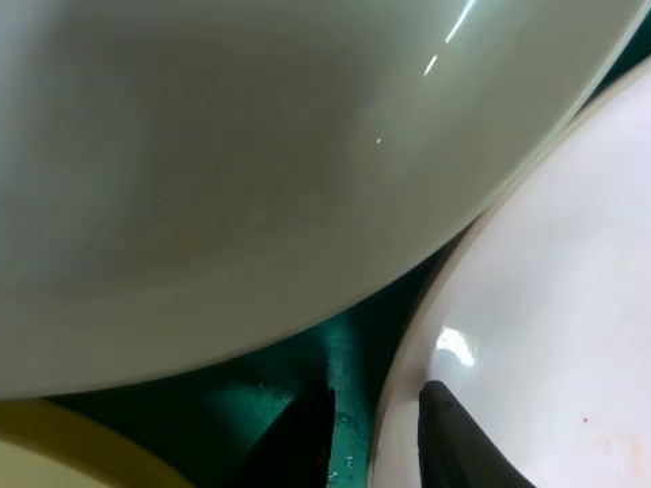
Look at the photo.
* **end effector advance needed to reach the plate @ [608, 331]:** 0.7 in.
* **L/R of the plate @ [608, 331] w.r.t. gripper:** Right.
